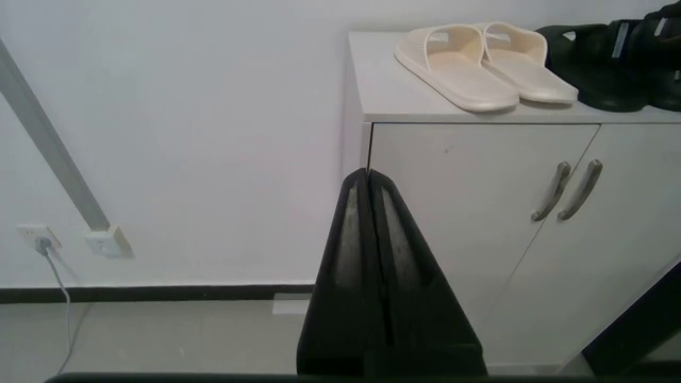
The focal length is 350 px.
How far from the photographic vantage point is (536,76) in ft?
1.393

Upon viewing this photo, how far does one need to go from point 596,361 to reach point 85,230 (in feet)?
4.876

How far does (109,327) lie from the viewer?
1.021 meters

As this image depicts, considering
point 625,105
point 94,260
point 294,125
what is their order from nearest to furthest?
point 625,105 < point 294,125 < point 94,260

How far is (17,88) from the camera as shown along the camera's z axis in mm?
643

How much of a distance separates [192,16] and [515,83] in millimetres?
531

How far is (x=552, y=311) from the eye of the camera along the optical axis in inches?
27.34

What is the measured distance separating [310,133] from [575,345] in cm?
80.1

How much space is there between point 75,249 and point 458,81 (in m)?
1.041

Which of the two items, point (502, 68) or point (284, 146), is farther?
point (284, 146)

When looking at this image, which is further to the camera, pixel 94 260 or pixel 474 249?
pixel 94 260

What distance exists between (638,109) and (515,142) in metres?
0.155

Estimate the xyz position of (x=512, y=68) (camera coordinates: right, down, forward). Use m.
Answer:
(0.227, -0.166, 0.439)

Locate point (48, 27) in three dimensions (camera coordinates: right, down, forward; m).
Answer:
(-0.497, -0.294, 0.588)

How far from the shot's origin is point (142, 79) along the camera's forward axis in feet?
2.133

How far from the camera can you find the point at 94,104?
67.6 cm

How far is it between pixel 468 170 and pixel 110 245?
0.894 meters

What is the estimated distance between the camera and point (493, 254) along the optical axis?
21.97 inches

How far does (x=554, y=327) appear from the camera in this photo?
2.436ft

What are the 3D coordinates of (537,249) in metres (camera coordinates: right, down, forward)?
(0.329, 0.086, 0.556)

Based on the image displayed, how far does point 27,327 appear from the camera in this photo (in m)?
1.009

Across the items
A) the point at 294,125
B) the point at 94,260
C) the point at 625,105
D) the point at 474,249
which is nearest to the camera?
the point at 625,105

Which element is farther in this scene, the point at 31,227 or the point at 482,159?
the point at 31,227
